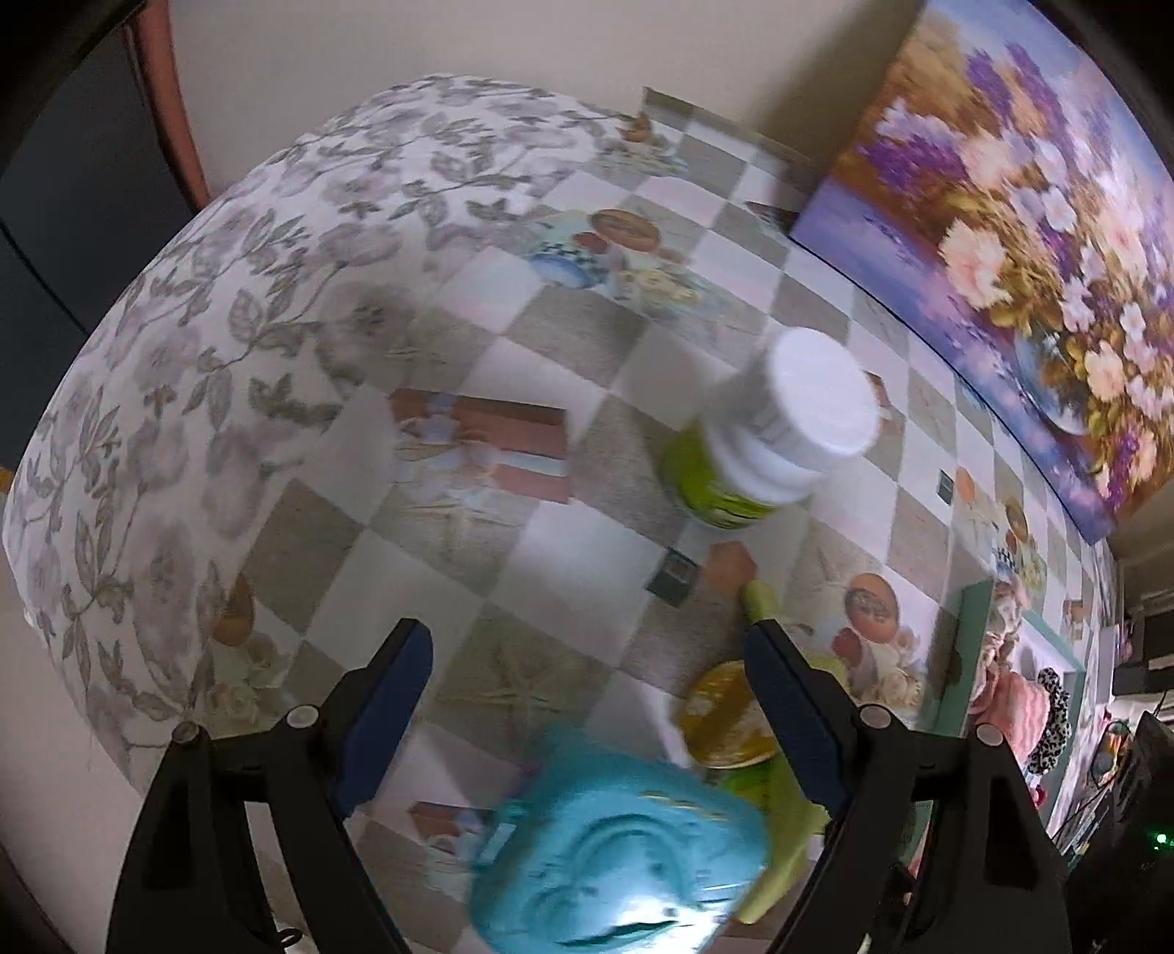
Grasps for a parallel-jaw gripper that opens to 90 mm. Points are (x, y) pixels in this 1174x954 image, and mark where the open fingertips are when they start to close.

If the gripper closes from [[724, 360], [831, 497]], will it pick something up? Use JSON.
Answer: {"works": true}

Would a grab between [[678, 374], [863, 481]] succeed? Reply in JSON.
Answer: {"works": true}

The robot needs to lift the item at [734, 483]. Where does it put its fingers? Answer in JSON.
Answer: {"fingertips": [[718, 354], [835, 505]]}

